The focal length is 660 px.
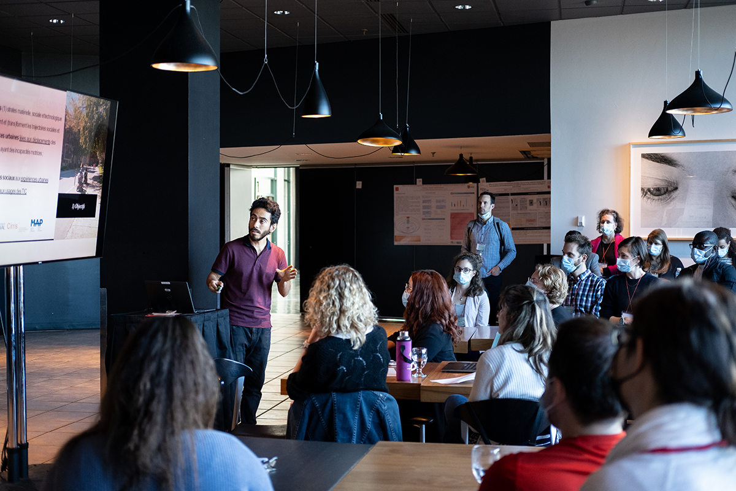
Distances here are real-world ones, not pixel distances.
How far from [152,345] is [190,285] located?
3.51 metres

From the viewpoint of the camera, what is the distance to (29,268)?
9414 mm

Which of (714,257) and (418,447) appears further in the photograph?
(714,257)

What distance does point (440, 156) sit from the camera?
9.66 metres

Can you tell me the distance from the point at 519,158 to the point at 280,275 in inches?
243

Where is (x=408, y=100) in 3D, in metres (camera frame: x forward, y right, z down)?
(8.08, 0.50, -1.78)

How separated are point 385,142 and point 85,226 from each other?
9.59ft

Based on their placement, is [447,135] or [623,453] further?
[447,135]

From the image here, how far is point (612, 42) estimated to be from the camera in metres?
7.13

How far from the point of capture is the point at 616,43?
281 inches

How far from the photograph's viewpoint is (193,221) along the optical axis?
4.70 metres

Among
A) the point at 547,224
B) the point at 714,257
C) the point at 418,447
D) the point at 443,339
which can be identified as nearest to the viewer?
the point at 418,447

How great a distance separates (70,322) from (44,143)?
6828mm

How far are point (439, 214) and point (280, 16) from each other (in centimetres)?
428

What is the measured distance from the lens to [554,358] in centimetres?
141

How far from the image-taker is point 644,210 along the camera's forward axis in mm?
7020

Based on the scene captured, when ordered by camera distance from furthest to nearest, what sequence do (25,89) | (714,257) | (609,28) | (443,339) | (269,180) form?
(269,180)
(609,28)
(714,257)
(443,339)
(25,89)

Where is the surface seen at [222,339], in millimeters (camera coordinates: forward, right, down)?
(4207, -930, 597)

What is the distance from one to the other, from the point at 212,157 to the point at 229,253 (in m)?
0.82

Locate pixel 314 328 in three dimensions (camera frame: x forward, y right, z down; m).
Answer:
(2.89, -0.24, 0.36)

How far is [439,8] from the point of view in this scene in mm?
6957

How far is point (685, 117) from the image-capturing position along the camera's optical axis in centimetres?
687

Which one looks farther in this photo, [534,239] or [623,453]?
[534,239]
